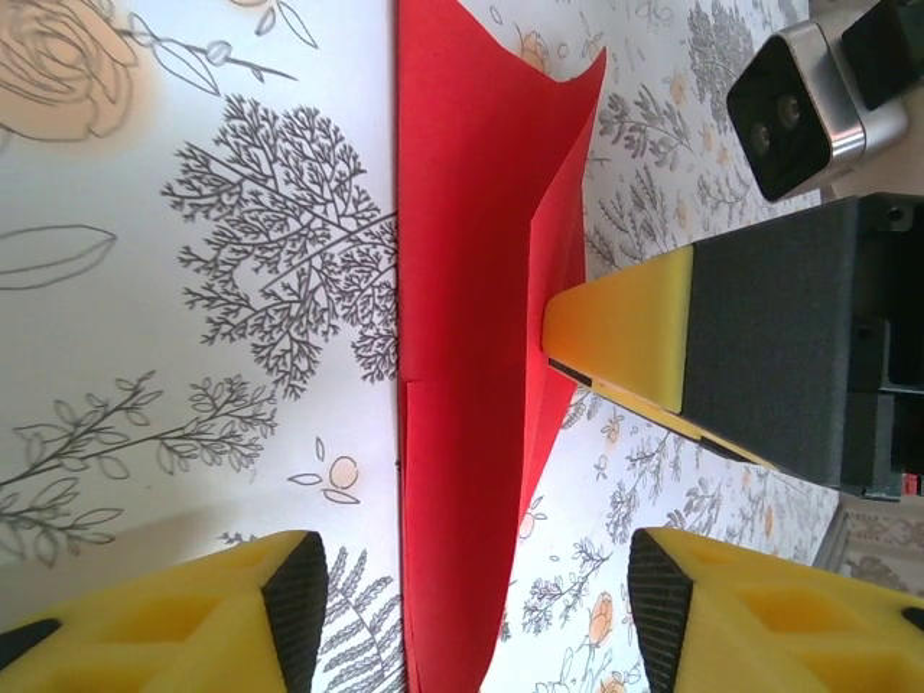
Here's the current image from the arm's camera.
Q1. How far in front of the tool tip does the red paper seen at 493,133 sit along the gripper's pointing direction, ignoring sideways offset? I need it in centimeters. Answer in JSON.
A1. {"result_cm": 9.8}

